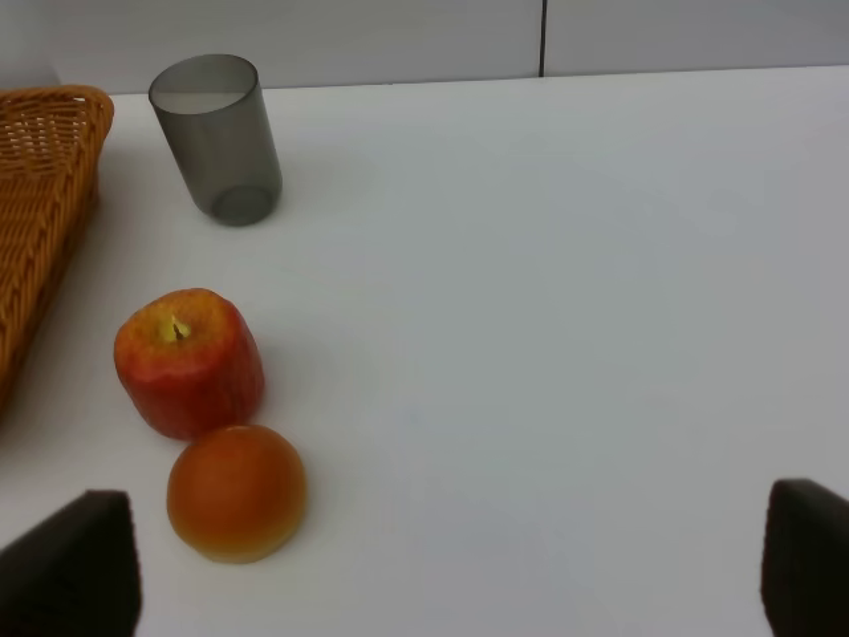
Operator: Suppose the picture is drawn on a screen starting at its top row. Which shows up first, the orange peach-like fruit at (236,493) or the red apple?
Robot: the red apple
Operator: Without any mirroring error, which side of the gripper does the grey cup show up on in the camera image, left or right?
Robot: left
Operator: On a round trip from its current spot to the red apple and back, does the gripper's return leg head left in the camera view?
Robot: no
